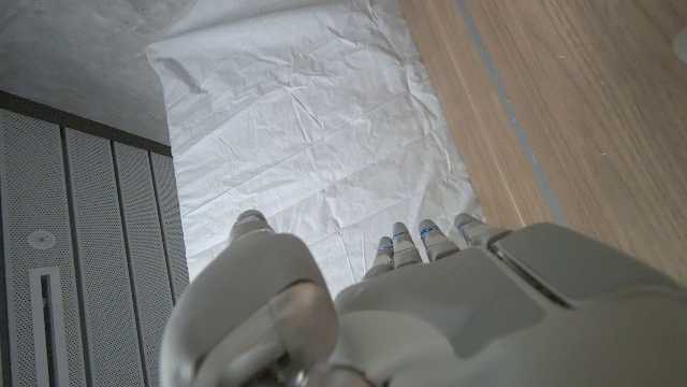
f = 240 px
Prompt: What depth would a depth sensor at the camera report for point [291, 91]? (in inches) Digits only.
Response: 27.1

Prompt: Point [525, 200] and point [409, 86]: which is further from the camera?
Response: point [409, 86]

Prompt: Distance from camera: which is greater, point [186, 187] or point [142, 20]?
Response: point [142, 20]

